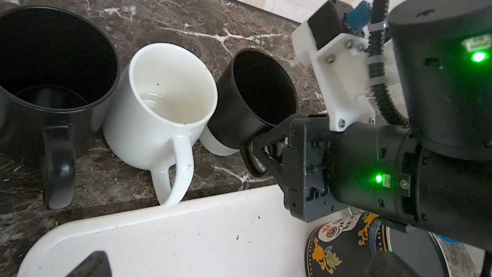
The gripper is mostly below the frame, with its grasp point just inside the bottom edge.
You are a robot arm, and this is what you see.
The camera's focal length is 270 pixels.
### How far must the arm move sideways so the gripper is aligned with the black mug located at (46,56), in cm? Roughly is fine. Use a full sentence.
Centering the tool tip on the black mug located at (46,56) calls for a sideways translation of 16cm to the left.

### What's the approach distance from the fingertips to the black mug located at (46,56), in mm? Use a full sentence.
The forward distance from the fingertips along the gripper's pointing direction to the black mug located at (46,56) is 161mm.

